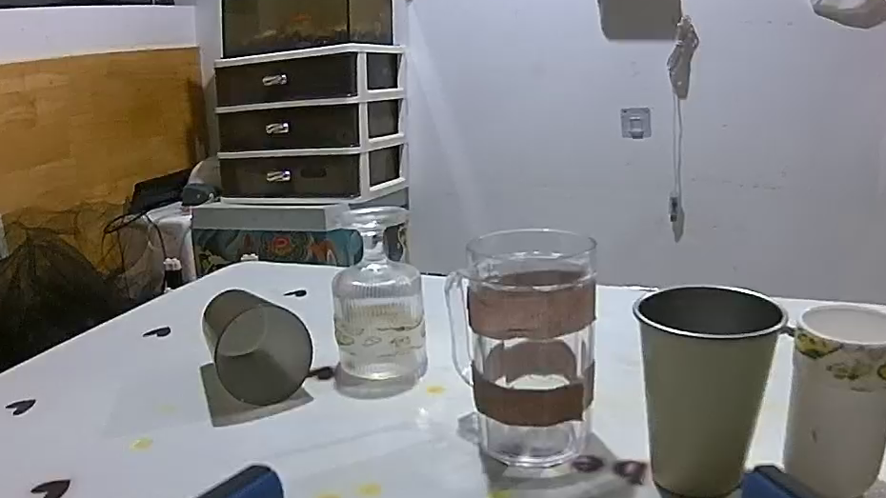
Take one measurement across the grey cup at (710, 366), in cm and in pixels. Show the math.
True size ~ 12.0 cm
Endpoints: (710, 287), (710, 497)
Apparent size = 497 - 287 = 210 px
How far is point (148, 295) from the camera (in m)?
1.148
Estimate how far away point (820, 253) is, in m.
1.225
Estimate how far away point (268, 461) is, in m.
0.420
